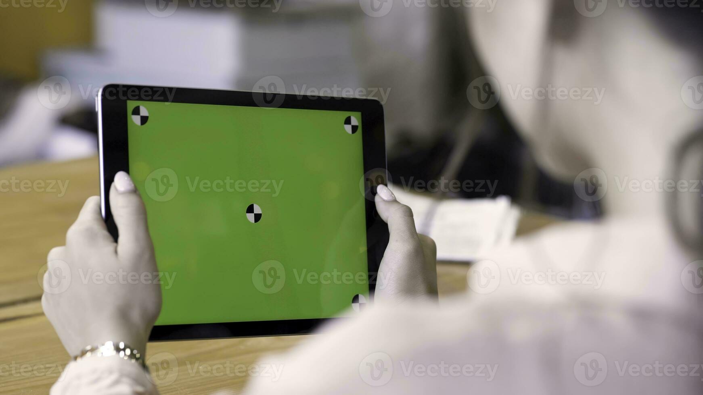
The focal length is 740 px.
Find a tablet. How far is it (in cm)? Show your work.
Pixel: (250, 202)
Edges: (96, 104), (375, 283)
Size in the image = √((375 - 96)² + (283 - 104)²) = 331 px
Real size ≈ 22.8 cm
Distance from the camera = focal length × real size / size in the image = 740 × 22.8 / 331 = 51.0 cm
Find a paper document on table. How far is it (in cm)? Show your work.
Pixel: (463, 224)
Edges: (398, 200), (514, 231)
Size in the image = √((514 - 398)² + (231 - 200)²) = 120 px
Real size ≈ 13.5 cm
Distance from the camera = focal length × real size / size in the image = 740 × 13.5 / 120 = 83.2 cm
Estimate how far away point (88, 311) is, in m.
0.416
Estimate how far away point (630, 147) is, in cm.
40.8
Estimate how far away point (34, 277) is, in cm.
70.7
